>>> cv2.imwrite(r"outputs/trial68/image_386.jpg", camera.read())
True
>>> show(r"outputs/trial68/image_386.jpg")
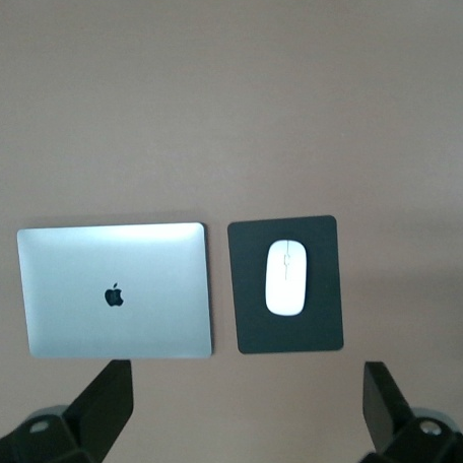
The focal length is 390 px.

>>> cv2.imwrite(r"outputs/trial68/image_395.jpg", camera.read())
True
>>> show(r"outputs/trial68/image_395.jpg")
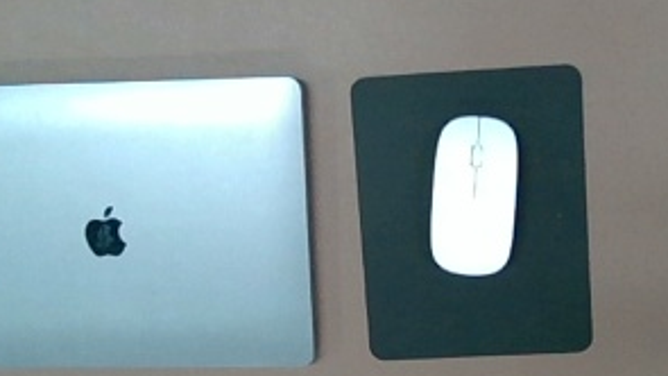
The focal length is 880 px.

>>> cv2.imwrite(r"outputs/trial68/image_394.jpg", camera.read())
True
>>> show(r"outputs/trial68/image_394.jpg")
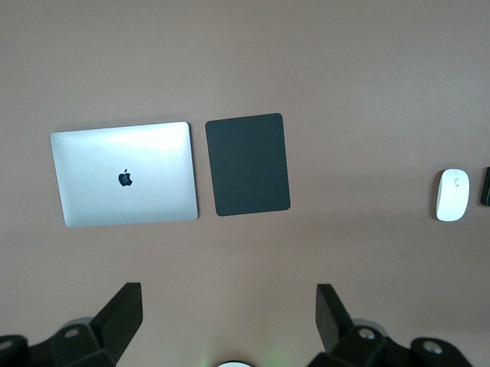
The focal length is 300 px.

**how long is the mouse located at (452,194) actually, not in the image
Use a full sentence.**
The maximum extent of the mouse located at (452,194) is roughly 11.3 centimetres.

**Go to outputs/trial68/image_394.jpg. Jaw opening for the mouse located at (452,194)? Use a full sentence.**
The breadth of the mouse located at (452,194) is about 6.3 centimetres.

